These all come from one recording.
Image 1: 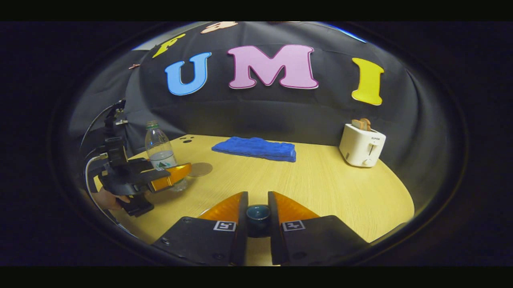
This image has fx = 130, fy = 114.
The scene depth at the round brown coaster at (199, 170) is 0.40 meters.
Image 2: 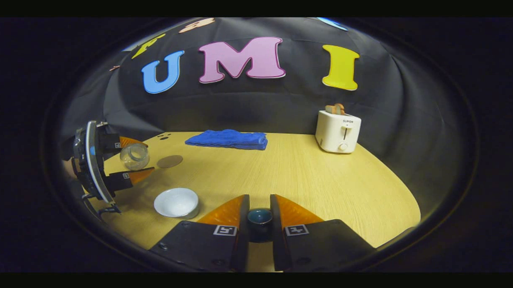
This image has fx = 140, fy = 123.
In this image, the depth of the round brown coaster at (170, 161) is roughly 0.40 meters.
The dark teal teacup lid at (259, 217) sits 0.10 meters from the camera.
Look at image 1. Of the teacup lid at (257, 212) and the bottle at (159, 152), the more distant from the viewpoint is the bottle.
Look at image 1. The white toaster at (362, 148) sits 0.34 meters from the camera.
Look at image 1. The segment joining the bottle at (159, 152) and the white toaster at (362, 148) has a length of 0.59 meters.
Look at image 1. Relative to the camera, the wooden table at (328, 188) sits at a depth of 0.30 meters.
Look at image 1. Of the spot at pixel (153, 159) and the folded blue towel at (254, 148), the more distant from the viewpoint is the folded blue towel at (254, 148).
